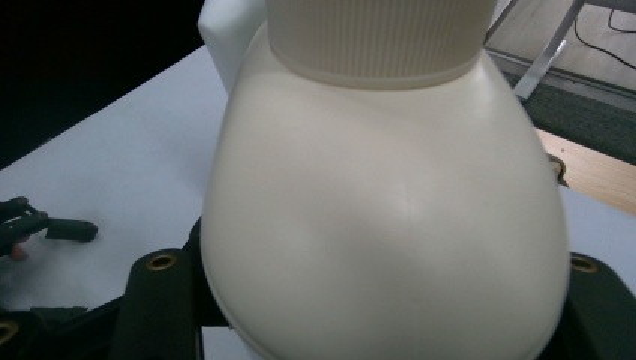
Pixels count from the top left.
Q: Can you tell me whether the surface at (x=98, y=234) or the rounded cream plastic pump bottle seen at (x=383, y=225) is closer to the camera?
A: the rounded cream plastic pump bottle seen at (x=383, y=225)
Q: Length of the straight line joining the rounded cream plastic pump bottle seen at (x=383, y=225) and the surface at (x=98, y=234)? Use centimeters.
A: about 38.0 cm
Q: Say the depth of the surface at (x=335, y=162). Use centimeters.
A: about 6.1 cm
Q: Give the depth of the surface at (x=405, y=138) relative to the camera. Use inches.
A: about 2.5 in
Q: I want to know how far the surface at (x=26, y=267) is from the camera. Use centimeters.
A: about 32.7 cm
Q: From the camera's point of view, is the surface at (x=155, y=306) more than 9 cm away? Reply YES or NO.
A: NO
